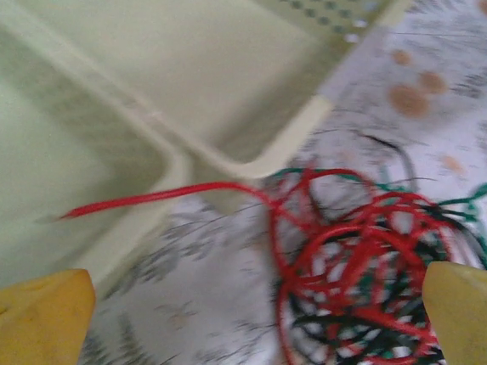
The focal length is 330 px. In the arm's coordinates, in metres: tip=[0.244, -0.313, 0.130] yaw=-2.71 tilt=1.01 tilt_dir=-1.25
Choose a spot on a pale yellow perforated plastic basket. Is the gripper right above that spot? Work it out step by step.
Pale yellow perforated plastic basket: at (220, 50)
Where the gripper would land: (223, 323)
Offset right in the picture ≈ -0.010 m
Offset up in the picture ≈ 0.212 m
Picture right, in the arm's axes = (cos(yaw), sin(yaw)) = (cos(-2.71), sin(-2.71)) = (-0.908, -0.418)
Picture up, in the arm's axes = (-sin(yaw), cos(yaw)) = (0.418, -0.908)
Move = offset right · picture right + offset up · picture up = -0.010 · (-0.908, -0.418) + 0.212 · (0.418, -0.908) = (0.098, -0.188) m
Target = tip + move = (0.244, -0.313) + (0.098, -0.188) = (0.342, -0.501) m
Distance to move = √(0.098² + (-0.188)²) = 0.212 m
Lined up (within 0.02 m)? 0.212 ≥ 0.02, so no
